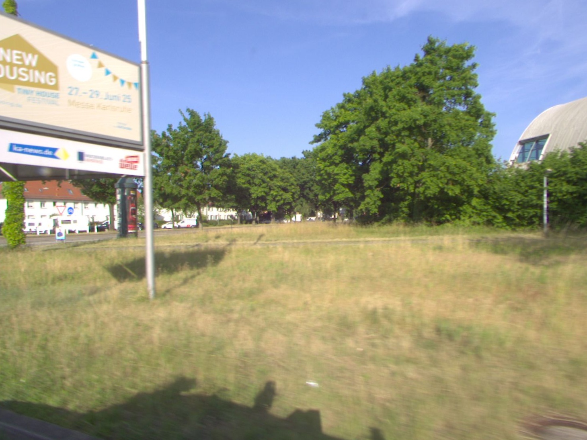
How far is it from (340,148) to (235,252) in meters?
22.6

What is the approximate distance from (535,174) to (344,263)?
16772 mm

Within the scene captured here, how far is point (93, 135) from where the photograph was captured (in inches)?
269

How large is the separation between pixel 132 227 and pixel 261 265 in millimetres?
21658

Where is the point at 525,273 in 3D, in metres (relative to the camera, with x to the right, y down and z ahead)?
(5.59, 1.26, 9.59)

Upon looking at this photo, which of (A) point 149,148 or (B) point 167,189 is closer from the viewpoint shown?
(A) point 149,148

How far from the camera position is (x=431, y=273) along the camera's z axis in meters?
10.0

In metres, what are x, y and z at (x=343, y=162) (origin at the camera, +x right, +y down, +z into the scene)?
(5.14, -5.68, 40.75)

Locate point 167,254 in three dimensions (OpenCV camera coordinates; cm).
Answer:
(-484, 127, 1507)

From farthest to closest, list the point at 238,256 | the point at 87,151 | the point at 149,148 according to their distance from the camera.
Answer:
the point at 238,256, the point at 149,148, the point at 87,151

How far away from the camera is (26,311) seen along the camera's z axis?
19.7 ft

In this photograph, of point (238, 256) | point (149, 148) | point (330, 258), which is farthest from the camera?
point (238, 256)

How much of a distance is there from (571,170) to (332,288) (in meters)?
19.3

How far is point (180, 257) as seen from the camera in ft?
47.0

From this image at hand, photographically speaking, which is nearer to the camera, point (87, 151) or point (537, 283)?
point (87, 151)

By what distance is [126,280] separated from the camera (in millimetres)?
9836

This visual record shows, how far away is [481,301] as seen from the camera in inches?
278

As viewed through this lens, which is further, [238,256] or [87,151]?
[238,256]

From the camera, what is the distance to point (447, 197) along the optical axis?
27.4 m

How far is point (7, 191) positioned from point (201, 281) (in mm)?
14822

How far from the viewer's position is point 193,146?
37.4m

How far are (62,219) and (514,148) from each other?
70.2 meters

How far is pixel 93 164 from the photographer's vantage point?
681cm
